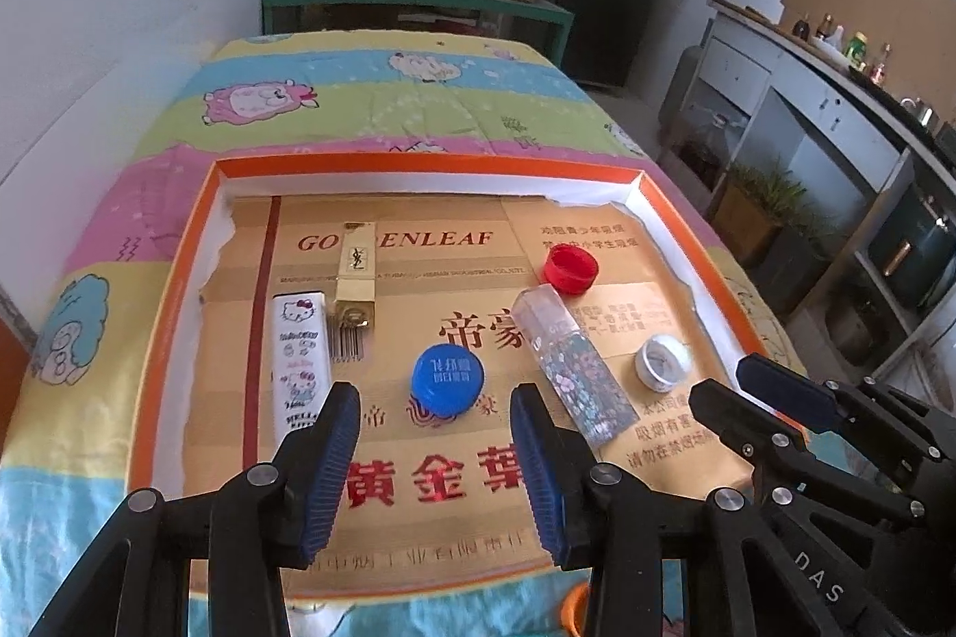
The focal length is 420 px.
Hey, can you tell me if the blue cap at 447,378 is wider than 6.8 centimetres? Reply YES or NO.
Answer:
NO.
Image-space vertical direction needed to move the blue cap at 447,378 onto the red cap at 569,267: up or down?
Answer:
Up.
